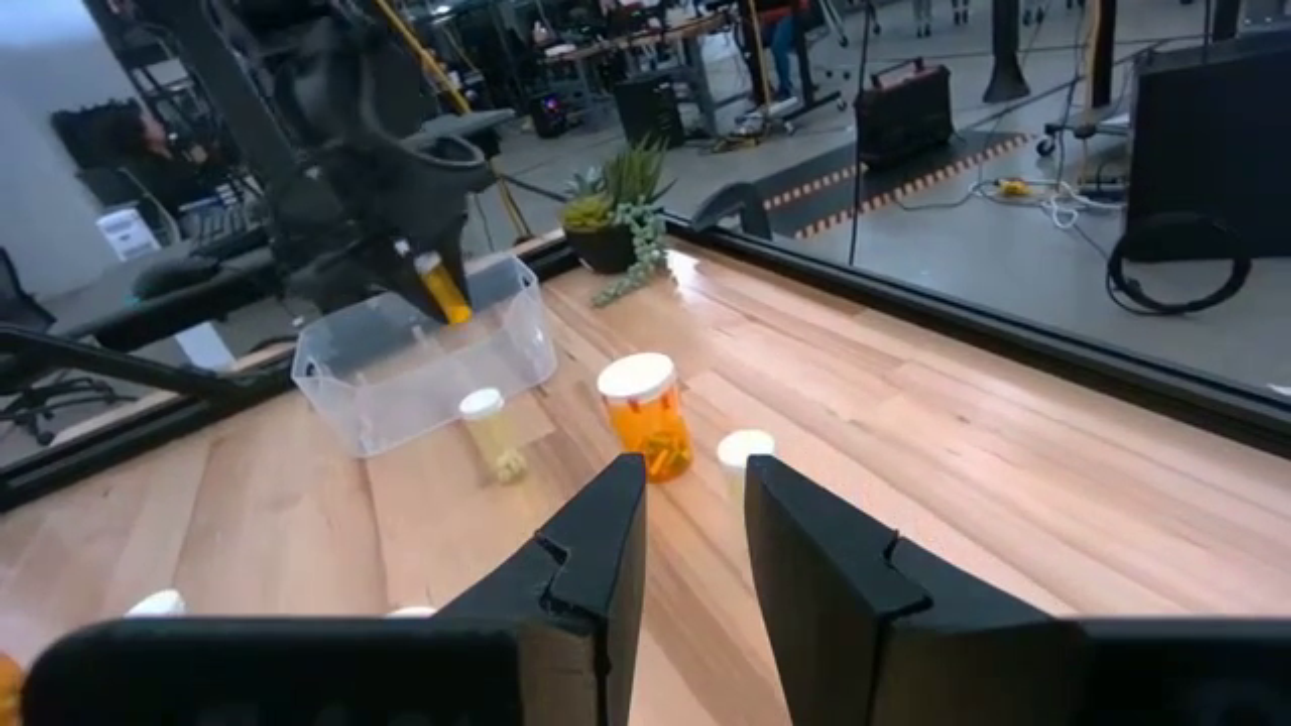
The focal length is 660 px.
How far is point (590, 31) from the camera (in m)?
4.261
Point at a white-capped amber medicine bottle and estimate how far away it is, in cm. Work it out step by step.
Position in the image: (481, 410)
Edge pixels: (477, 392), (507, 480)
Apparent size = √((507 - 477)² + (480 - 392)²) = 93 px
Real size ≈ 6.4 cm
Depth = focal length × real size / apparent size = 660 × 6.4 / 93 = 45.4 cm
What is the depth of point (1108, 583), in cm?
26.7
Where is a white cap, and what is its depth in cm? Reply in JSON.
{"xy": [638, 376], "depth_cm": 37.9}
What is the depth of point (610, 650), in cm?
6.4
